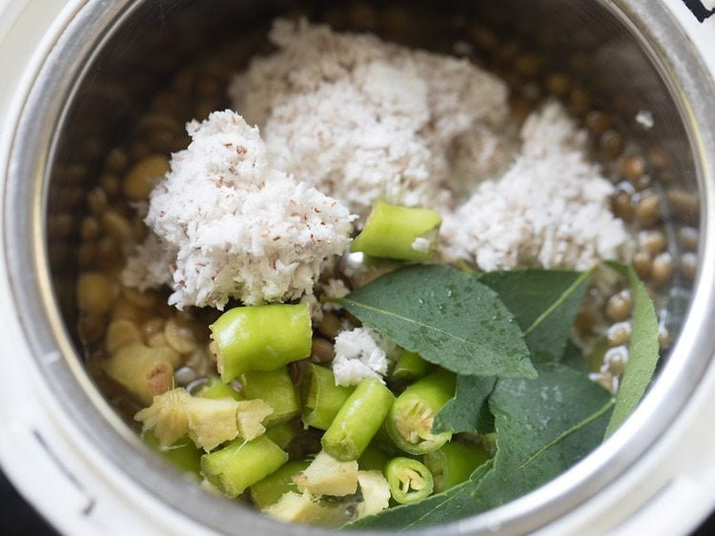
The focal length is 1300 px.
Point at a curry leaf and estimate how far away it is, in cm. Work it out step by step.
Pixel: (521, 447)
Edges: (352, 527), (598, 386)
Size in pixels = sqrt((598 - 352)**2 + (527 - 386)**2) = 284 px
True size ~ 4.8 cm
Distance from the camera = focal length * true size / size in pixels = 1300 * 4.8 / 284 = 22.0 cm
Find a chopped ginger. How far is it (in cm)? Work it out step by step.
Pixel: (202, 419)
Edges: (134, 417), (272, 412)
Size in pixels = sqrt((272 - 134)**2 + (417 - 412)**2) = 138 px
True size ~ 2.3 cm
Distance from the camera = focal length * true size / size in pixels = 1300 * 2.3 / 138 = 21.7 cm
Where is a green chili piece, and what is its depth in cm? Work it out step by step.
Pixel: (260, 338)
Edges: (214, 350), (310, 324)
Size in pixels = sqrt((310 - 214)**2 + (350 - 324)**2) = 99 px
True size ~ 1.6 cm
Distance from the camera = focal length * true size / size in pixels = 1300 * 1.6 / 99 = 21.0 cm
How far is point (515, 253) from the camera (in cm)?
23.5
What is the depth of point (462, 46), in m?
0.26
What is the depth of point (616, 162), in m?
0.26
